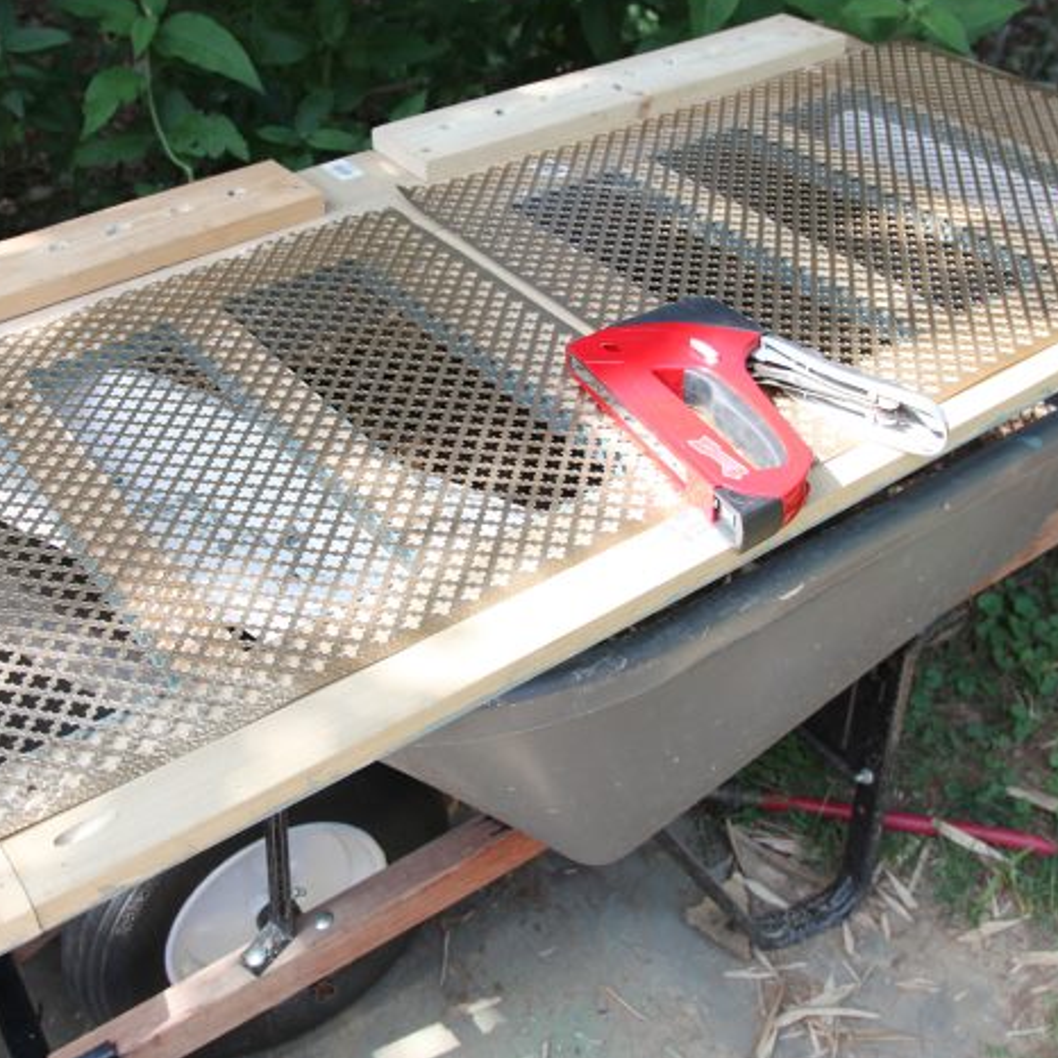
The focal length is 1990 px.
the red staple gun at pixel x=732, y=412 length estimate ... 23 cm
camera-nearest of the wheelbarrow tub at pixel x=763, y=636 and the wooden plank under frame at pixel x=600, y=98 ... the wheelbarrow tub
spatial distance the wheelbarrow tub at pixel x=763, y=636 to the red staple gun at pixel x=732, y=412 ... 16 cm
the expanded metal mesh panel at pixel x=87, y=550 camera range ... 111 cm
